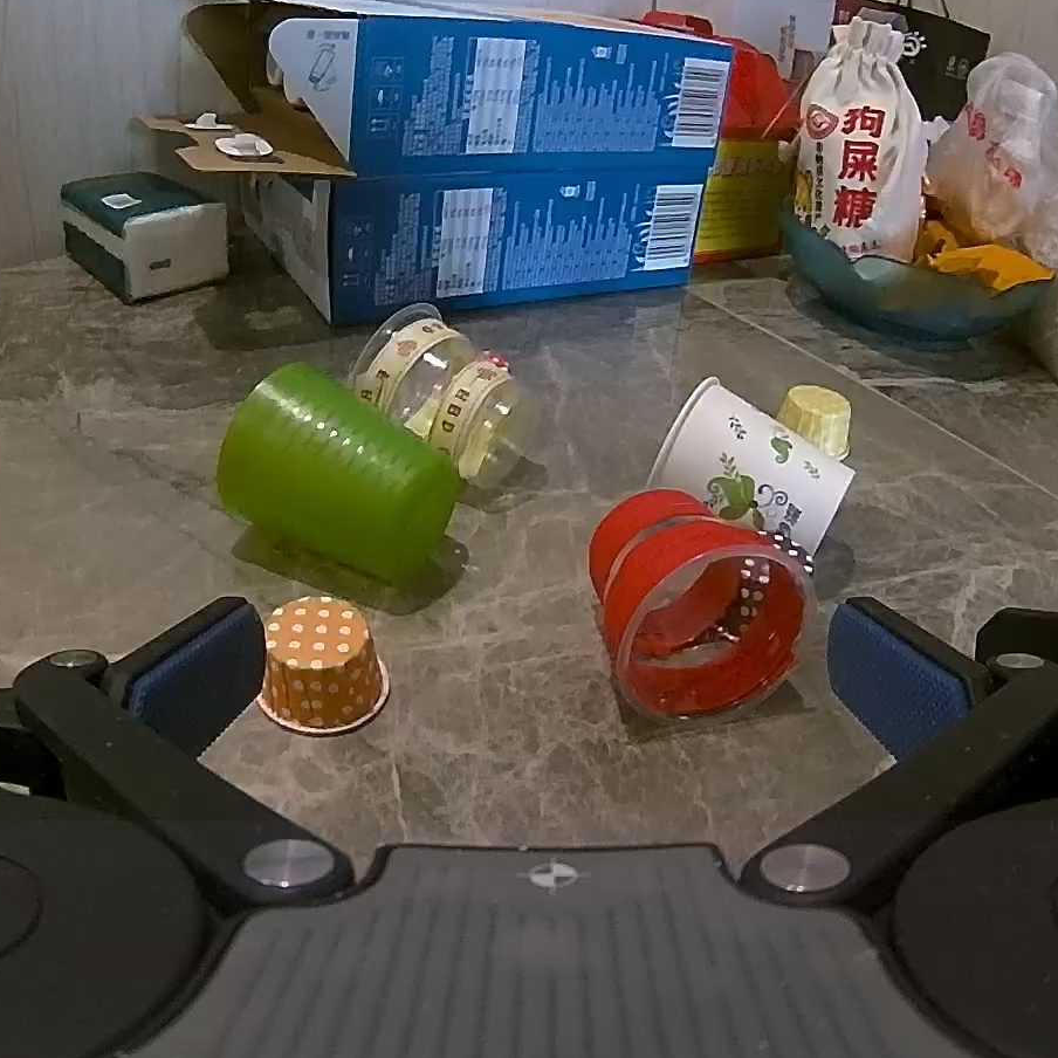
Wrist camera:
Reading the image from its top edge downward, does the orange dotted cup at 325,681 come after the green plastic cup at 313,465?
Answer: Yes
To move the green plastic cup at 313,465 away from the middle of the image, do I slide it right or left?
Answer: Left
